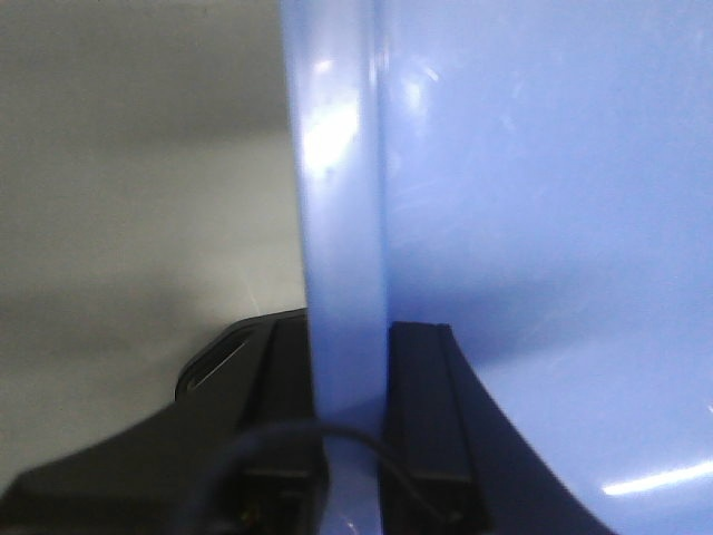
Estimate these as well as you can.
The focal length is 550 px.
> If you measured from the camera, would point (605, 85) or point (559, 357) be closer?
Point (605, 85)
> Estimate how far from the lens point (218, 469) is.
6.5 cm
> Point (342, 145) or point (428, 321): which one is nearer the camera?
Point (342, 145)
